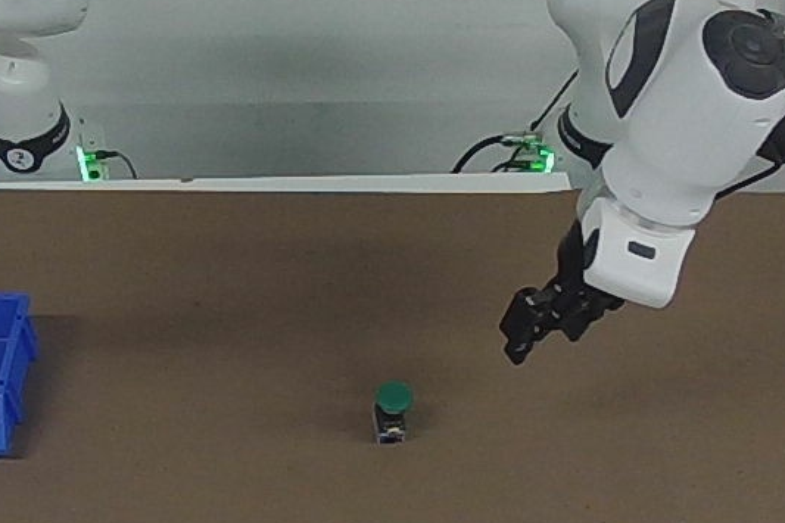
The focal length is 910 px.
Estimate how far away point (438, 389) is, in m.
1.059
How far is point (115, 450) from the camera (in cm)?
100.1
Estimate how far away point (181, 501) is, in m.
0.967
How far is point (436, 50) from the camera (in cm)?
178.9
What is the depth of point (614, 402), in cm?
104.8
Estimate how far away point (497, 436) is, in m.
1.023
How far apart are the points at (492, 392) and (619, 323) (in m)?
0.194
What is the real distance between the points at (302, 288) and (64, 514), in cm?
40.6
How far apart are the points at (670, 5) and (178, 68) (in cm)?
129.8
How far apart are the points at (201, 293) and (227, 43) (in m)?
0.828
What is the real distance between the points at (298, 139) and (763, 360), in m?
1.154
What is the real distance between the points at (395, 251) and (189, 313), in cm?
28.1
